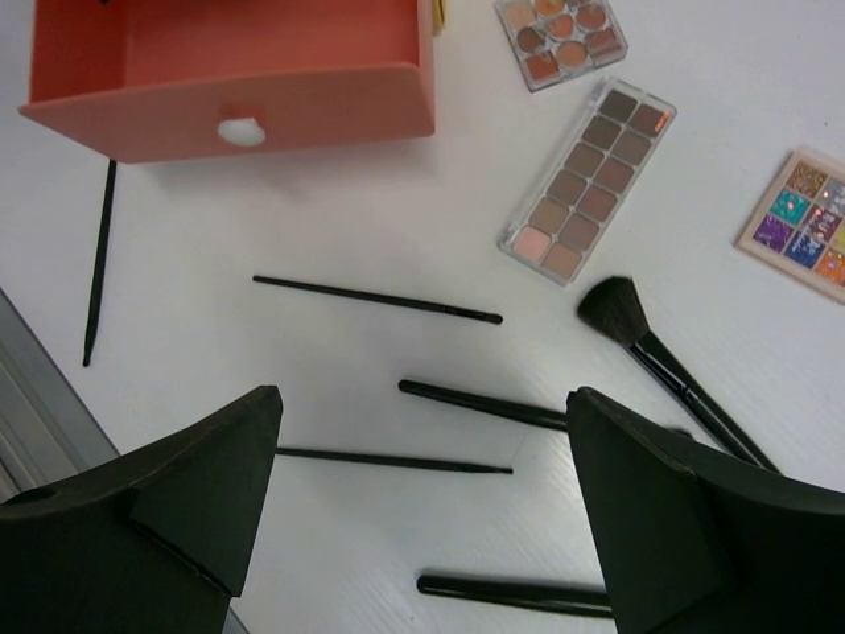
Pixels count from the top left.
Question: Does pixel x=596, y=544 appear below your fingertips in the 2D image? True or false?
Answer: True.

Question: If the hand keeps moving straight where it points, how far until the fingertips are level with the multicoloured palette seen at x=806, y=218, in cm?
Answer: Projected onto the approach axis, the distance from the fingertips to the multicoloured palette seen at x=806, y=218 comes to 16.2 cm.

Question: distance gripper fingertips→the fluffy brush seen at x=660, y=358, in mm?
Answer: The gap between the jaw tips and the fluffy brush seen at x=660, y=358 is about 200 mm.

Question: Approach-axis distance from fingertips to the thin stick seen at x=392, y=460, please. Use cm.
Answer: Along the tool axis, the thin stick seen at x=392, y=460 sits beyond the tool tip by 6.3 cm.

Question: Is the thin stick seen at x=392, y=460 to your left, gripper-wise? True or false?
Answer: True

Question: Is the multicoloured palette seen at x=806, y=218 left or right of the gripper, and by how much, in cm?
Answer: To line the gripper up with the multicoloured palette seen at x=806, y=218, it needs to move 22.5 cm right.

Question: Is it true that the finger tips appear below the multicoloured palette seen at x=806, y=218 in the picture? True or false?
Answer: True.

